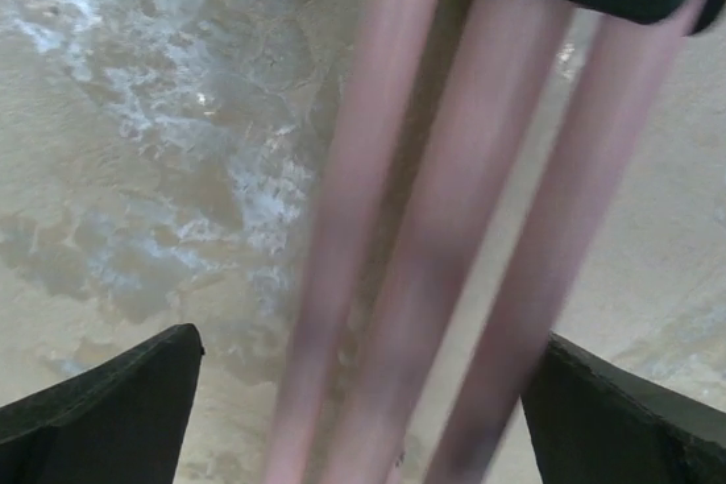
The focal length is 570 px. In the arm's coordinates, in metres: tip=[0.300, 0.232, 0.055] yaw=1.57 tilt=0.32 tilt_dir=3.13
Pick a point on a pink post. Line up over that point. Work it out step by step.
Pink post: at (633, 54)
Spot straight below the gripper: (351, 368)
Offset right in the image ≈ 0.044 m
Offset up in the image ≈ 0.081 m
Image right, in the arm's axes = (cos(yaw), sin(yaw)) = (cos(1.57), sin(1.57)) = (0.001, 1.000)
Image up, in the arm's axes = (-sin(yaw), cos(yaw)) = (-1.000, 0.001)
Move = offset right * image right + offset up * image up = 0.044 * (0.001, 1.000) + 0.081 * (-1.000, 0.001) = (-0.081, 0.044) m
Target = tip + move = (0.300, 0.232) + (-0.081, 0.044) = (0.219, 0.276) m
Distance to move = sqrt((-0.081)^2 + 0.044^2) = 0.092 m
Lined up before the move (within 0.02 m)? 0.092 >= 0.02, so no
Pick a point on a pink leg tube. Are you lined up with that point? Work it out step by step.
Pink leg tube: at (513, 36)
Spot straight below the gripper: (351, 368)
Offset right in the image ≈ 0.029 m
Offset up in the image ≈ 0.082 m
Image right, in the arm's axes = (cos(yaw), sin(yaw)) = (cos(1.57), sin(1.57)) = (0.001, 1.000)
Image up, in the arm's axes = (-sin(yaw), cos(yaw)) = (-1.000, 0.001)
Move = offset right * image right + offset up * image up = 0.029 * (0.001, 1.000) + 0.082 * (-1.000, 0.001) = (-0.082, 0.029) m
Target = tip + move = (0.300, 0.232) + (-0.082, 0.029) = (0.218, 0.261) m
Distance to move = sqrt((-0.082)^2 + 0.029^2) = 0.087 m
Lined up (within 0.02 m)? 0.087 >= 0.02, so no
